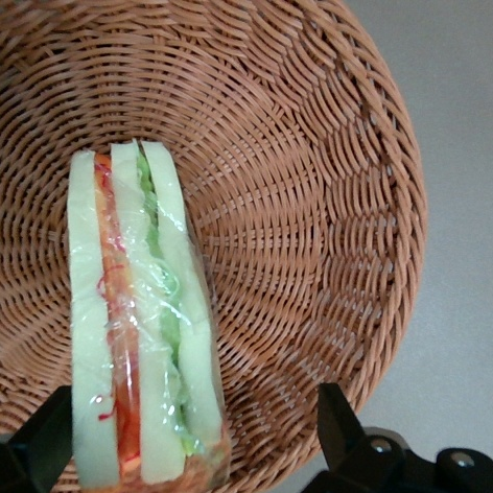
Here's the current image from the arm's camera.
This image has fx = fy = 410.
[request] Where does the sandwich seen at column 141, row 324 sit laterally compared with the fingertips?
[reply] 2.7 cm to the left
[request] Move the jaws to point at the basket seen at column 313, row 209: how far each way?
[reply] 4.7 cm to the right / 6.7 cm up
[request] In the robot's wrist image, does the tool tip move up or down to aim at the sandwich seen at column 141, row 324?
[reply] Up
